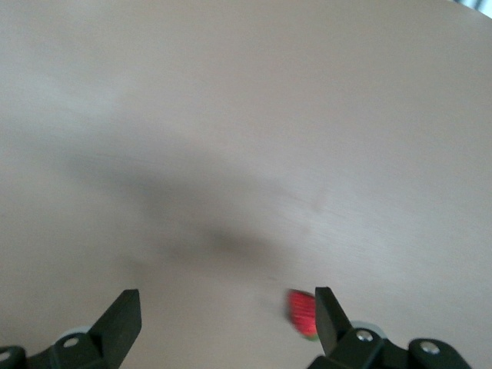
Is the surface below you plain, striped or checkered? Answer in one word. Plain
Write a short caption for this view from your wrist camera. Gripper above a pale, mostly bare surface
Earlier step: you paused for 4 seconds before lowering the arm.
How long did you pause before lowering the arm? I paused for 4 seconds before lowering the arm.
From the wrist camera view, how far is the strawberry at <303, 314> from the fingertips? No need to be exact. Approximately 9cm.
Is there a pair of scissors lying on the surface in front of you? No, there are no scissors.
